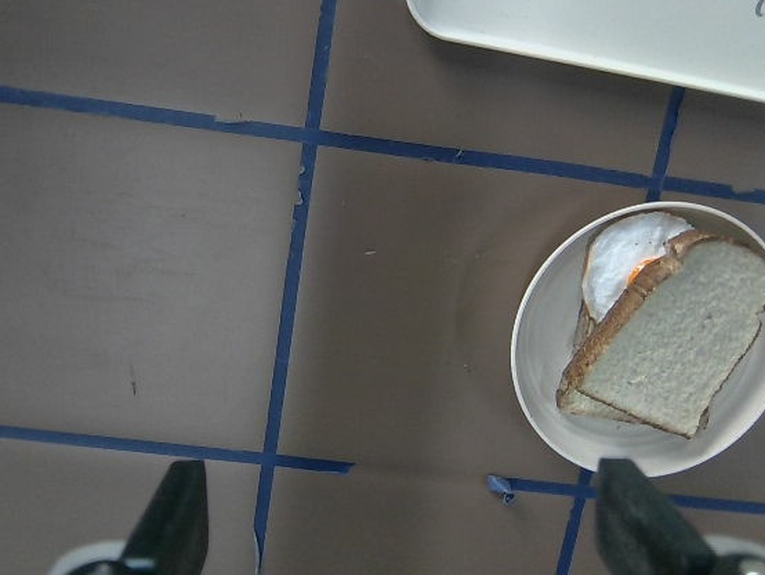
<question>how far in front of the tool tip is the bread at pixel (x=656, y=360), along the approach
Options: 26.5 cm | 45.4 cm</question>
<answer>26.5 cm</answer>
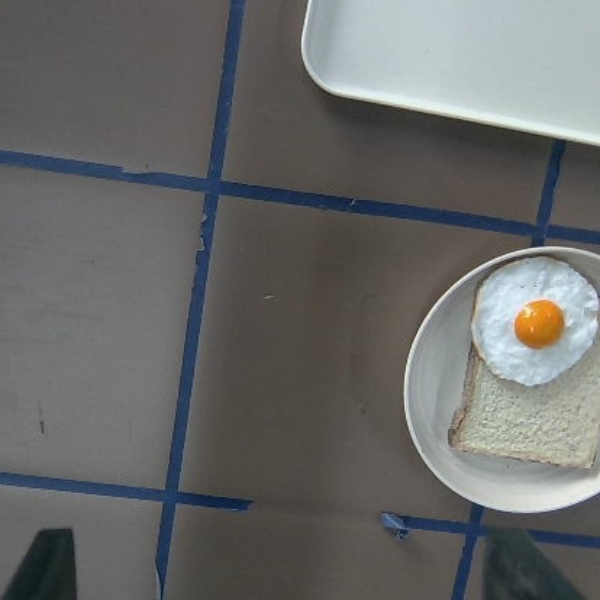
<question>how far in front of the tool tip is the egg, along the approach
Options: 30.6 cm | 58.3 cm | 16.1 cm | 110.9 cm</question>
<answer>30.6 cm</answer>
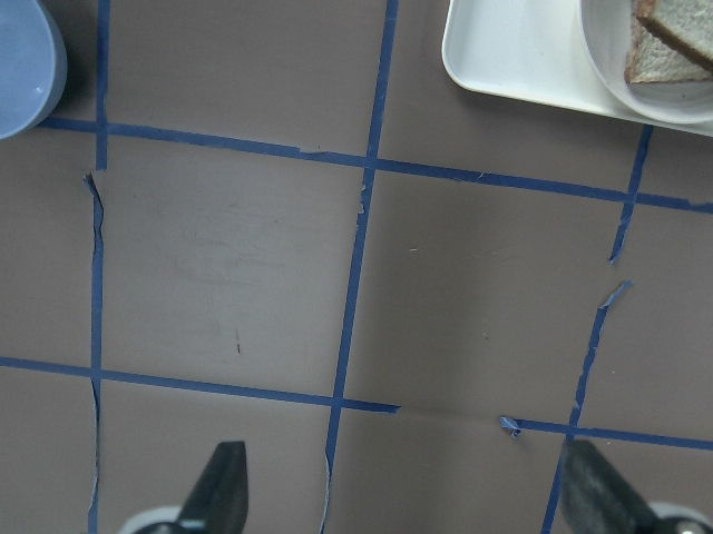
<question>how far in front of the tool tip is the bread at pixel (x=682, y=22), along the approach
Options: 46.3 cm | 14.4 cm | 83.1 cm | 25.8 cm</question>
<answer>25.8 cm</answer>
